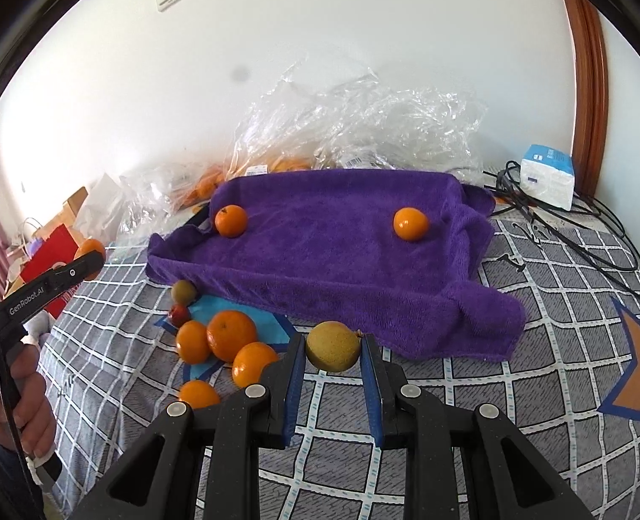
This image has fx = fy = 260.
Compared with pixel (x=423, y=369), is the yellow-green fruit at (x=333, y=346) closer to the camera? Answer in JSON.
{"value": true}
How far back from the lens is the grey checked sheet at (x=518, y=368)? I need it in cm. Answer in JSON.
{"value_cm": 12.6}
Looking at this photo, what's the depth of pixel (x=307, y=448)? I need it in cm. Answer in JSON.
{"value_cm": 12.6}
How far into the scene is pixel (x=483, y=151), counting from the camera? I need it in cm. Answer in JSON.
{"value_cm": 38.5}
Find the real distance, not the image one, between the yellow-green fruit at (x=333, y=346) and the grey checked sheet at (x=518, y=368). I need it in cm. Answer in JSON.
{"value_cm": 13.3}
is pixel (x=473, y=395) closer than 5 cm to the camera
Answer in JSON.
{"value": false}
